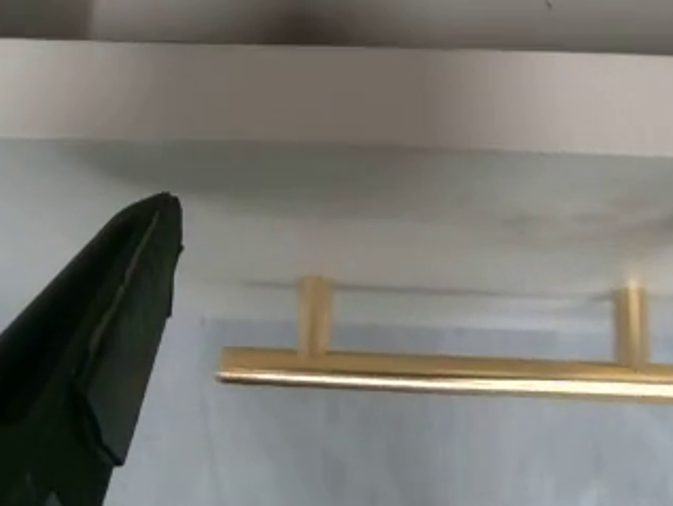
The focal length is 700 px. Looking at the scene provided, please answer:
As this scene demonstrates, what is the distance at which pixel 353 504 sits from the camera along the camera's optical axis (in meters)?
0.64

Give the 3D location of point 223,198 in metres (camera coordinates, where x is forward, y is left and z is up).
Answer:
(0.159, 0.025, 0.012)

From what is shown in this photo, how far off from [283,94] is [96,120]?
3.5 cm

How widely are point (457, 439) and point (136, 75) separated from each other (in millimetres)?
577

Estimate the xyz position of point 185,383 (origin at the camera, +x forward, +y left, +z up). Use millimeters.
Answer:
(697, 146, -128)

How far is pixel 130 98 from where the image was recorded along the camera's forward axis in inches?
5.15

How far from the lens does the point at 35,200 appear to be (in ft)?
0.55

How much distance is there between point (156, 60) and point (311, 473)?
1.898ft

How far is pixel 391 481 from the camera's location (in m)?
0.65

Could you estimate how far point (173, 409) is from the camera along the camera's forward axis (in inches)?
27.17

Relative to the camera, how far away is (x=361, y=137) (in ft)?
0.40

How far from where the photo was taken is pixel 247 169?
14.0 cm

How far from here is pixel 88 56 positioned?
133 millimetres

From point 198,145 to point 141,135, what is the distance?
10 mm

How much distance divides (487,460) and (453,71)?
1.895ft

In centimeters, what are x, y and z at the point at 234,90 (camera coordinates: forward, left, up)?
(12.8, 1.8, 3.0)

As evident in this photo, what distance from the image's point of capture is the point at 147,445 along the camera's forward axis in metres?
0.68
